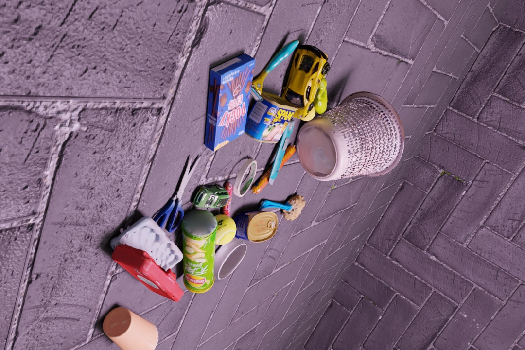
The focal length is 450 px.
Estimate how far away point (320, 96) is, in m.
1.009
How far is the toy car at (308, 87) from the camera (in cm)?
89.2
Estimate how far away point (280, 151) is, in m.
1.034
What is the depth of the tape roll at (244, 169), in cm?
96.6
